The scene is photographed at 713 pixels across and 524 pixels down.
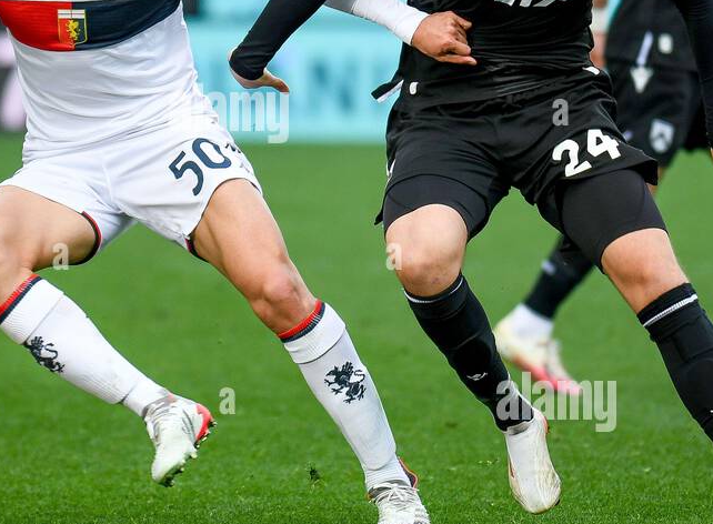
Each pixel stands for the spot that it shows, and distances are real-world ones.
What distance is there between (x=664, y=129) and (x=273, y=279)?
2754mm

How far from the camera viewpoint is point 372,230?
12.2 metres

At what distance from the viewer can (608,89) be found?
572cm

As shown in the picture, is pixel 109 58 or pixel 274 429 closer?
pixel 109 58

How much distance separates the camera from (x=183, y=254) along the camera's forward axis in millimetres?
11542

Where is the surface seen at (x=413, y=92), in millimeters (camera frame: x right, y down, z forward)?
(163, -481, 5744)

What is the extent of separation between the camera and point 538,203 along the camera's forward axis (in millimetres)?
5572

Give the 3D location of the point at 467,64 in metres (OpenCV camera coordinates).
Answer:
(0.30, -0.54, 5.57)

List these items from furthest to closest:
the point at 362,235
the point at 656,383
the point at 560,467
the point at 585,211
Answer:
1. the point at 362,235
2. the point at 656,383
3. the point at 560,467
4. the point at 585,211

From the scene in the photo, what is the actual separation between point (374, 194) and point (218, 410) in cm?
632

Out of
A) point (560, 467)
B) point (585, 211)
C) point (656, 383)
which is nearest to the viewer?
point (585, 211)

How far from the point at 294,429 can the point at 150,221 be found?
1606 millimetres

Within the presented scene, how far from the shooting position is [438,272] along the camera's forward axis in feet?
17.5

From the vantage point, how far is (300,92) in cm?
1649

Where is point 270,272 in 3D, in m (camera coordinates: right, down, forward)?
(-0.23, 0.03, 5.45)

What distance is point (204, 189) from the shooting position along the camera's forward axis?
563 cm

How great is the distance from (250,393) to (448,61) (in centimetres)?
268

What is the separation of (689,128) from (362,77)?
29.1ft

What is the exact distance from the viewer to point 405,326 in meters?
9.34

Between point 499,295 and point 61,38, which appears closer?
point 61,38

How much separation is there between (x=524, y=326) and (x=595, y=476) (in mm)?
1810

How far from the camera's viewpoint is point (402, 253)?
534 cm

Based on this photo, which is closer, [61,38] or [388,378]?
[61,38]
